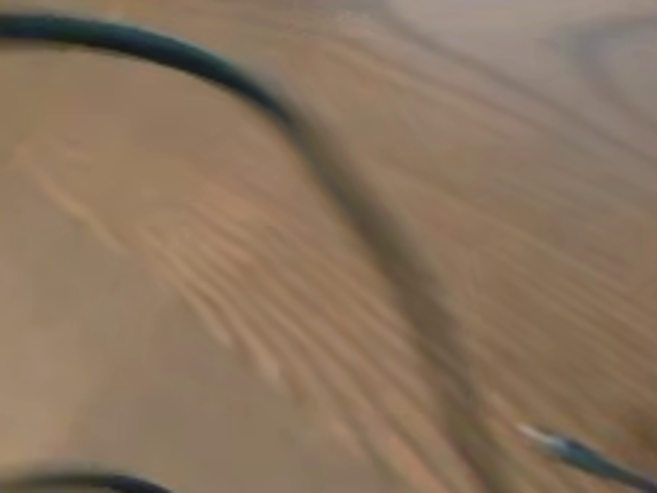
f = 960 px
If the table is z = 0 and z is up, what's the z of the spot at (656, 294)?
0.0 in
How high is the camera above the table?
14.2 in
